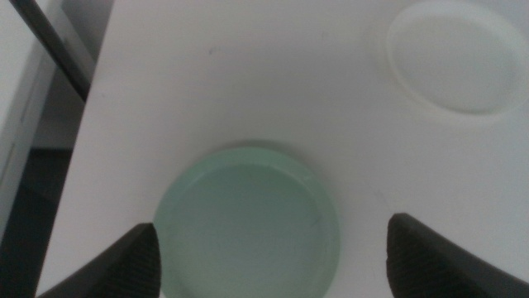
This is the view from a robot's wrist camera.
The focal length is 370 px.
side-to-side offset of the mint green bowl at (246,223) from fingertips
Roughly is fine. Don't use digits.
=> twenty-three millimetres left
Is the dark pole leftward or rightward of the gripper?
=> left
Find the gripper-frame vertical offset from the pointing axis to the dark pole. Roughly is fine. Don't use digits.
=> forty-one millimetres up
How much does the wrist need to advance for the fingertips to be even with the mint green bowl? Roughly is fine. Don't use digits.
=> two hundred twenty-nine millimetres
How far ahead of your fingertips is the dark pole, counting only the way the gripper faces? Roughly is fine. Don't use digits.
=> two hundred eighty-six millimetres
